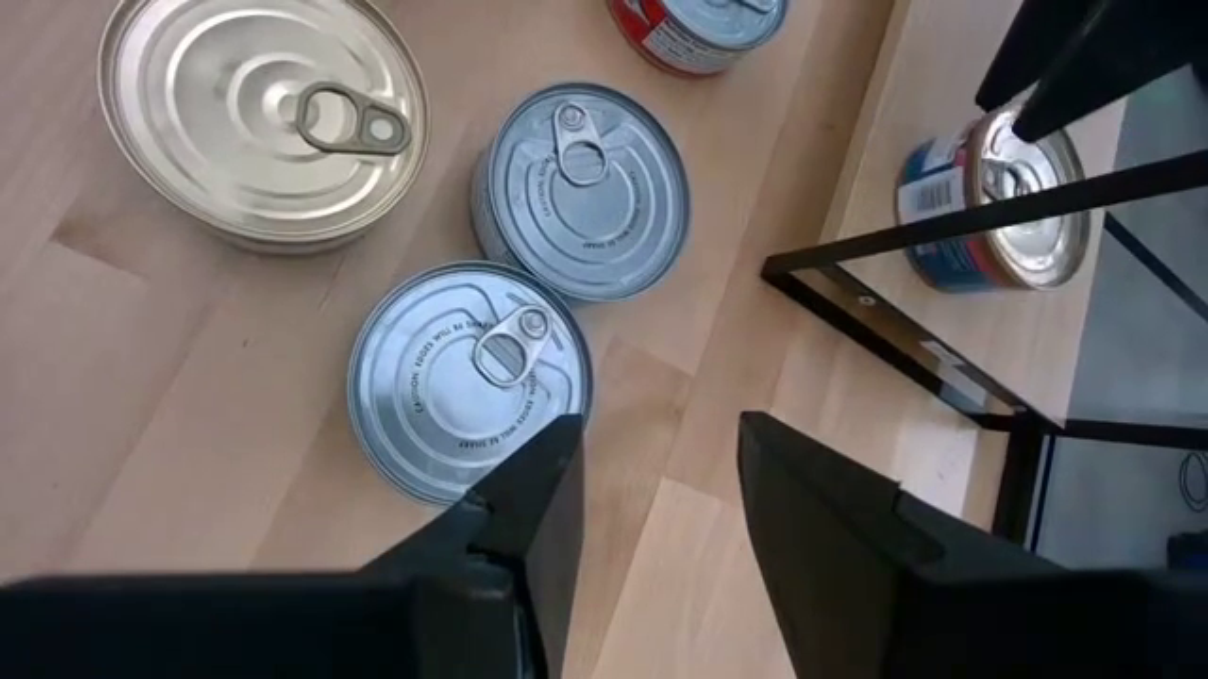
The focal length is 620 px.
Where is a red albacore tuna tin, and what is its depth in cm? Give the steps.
Position in the image: (693, 36)
Edge pixels: (627, 38), (771, 38)
Size in the image = 771 − 627 = 144 px
Physical size ≈ 6.7 cm
Depth = focal length × physical size ÷ size in the image = 620 × 6.7 ÷ 144 = 28.8 cm
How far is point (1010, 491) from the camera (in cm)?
37.6
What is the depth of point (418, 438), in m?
0.204
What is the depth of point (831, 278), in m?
0.289
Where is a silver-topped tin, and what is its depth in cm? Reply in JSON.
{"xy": [216, 65], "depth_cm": 17.6}
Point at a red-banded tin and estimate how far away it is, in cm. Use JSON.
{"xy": [974, 168], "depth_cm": 25.9}
